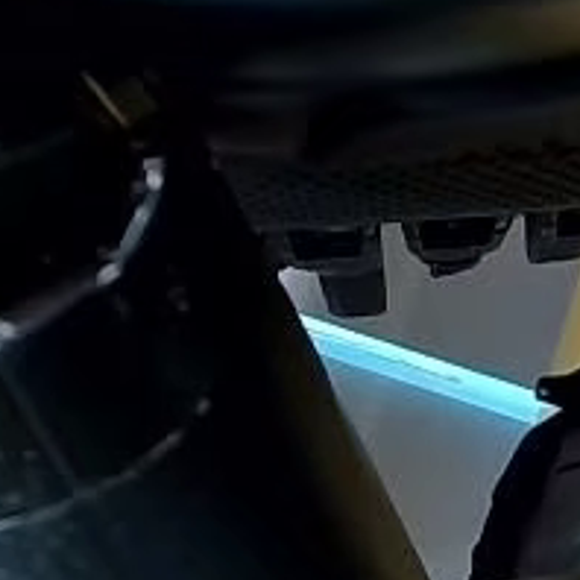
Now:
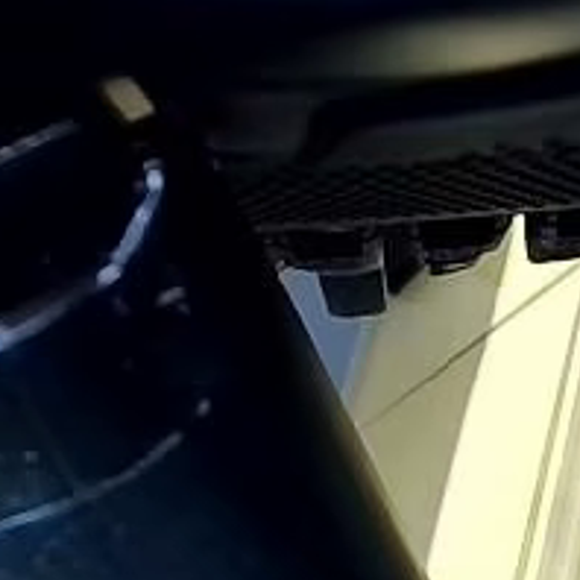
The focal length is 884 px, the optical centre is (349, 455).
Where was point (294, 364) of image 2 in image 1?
on the gripper
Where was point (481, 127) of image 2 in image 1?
on the gripper
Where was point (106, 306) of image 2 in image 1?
on the gripper
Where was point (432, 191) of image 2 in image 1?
on the gripper
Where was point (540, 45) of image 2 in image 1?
on the gripper
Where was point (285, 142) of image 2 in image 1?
on the gripper
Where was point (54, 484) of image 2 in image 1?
on the gripper
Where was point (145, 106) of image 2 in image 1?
on the gripper
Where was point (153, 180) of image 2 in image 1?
on the gripper
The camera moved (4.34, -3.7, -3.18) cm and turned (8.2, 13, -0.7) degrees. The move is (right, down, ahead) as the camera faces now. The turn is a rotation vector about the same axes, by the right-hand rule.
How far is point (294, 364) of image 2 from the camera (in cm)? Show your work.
Match in image 1: it moves with the camera, so can't triangulate
Depth: about 7.7 cm
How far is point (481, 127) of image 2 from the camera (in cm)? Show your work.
Match in image 1: it moves with the camera, so can't triangulate
Depth: about 6.5 cm
